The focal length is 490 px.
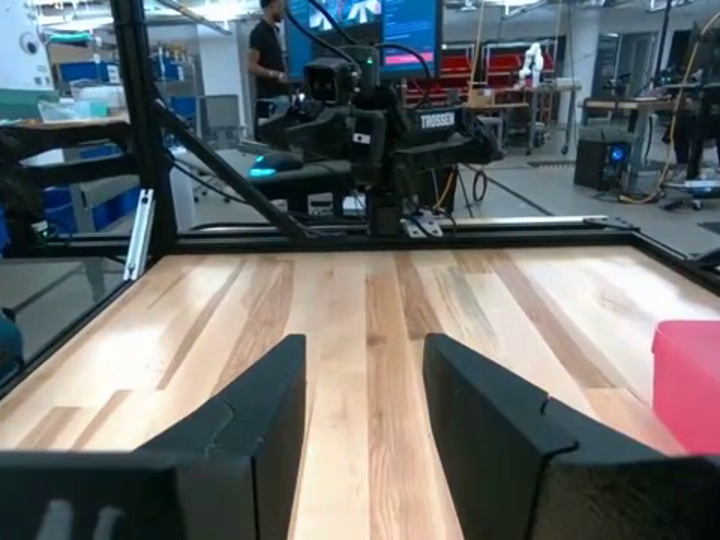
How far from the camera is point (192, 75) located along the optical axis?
4183 millimetres

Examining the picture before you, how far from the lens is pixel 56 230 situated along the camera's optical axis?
0.853 m

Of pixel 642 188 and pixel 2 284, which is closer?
pixel 2 284

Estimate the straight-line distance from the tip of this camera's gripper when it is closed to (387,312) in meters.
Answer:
0.448

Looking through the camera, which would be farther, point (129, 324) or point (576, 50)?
point (576, 50)

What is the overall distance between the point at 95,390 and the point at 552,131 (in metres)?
5.177

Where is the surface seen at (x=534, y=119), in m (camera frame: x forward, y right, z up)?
(4.775, 1.649, 1.437)

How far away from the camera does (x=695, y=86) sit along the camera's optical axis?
4.018m

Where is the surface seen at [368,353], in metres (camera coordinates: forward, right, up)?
(0.472, 0.007, -0.080)

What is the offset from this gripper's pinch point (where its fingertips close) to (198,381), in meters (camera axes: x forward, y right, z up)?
(0.312, -0.146, -0.081)

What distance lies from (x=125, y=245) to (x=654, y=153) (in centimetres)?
503.5

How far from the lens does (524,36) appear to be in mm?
4649

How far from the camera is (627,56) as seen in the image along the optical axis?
4.640m

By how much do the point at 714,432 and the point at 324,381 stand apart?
27.2cm

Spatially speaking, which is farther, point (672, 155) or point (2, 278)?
point (672, 155)

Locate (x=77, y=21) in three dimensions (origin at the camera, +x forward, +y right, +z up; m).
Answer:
(3.830, -2.356, 2.068)

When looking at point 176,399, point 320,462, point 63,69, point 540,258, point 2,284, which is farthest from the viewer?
point 63,69

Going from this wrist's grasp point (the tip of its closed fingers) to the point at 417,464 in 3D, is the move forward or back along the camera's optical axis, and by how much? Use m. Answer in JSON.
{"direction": "forward", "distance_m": 0.222}

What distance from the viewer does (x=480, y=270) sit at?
26.73 inches

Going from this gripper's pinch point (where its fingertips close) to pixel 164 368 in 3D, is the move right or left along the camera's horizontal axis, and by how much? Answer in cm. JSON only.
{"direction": "left", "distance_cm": 18.6}

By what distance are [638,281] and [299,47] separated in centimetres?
125.1

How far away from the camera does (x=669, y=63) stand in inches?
166.98

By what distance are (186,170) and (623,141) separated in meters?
4.493

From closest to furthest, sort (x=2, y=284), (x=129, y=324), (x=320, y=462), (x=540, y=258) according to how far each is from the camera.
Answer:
(x=320, y=462) < (x=129, y=324) < (x=540, y=258) < (x=2, y=284)

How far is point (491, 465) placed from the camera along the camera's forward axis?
7.4 cm

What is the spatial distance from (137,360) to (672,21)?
17.709 feet

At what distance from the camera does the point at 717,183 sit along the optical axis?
421.1 centimetres
